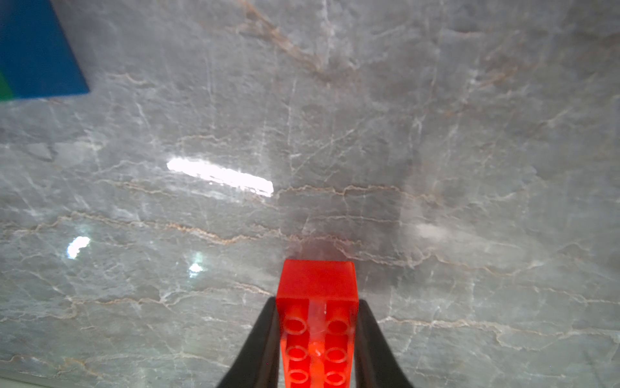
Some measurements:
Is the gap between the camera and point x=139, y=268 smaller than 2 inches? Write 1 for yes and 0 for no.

0

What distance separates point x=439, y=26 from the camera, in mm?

Roughly 62 millimeters.

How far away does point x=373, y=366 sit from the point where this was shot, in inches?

Roughly 2.5 inches.

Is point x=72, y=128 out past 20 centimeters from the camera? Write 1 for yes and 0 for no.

0

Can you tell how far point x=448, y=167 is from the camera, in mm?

Roughly 79 millimeters.

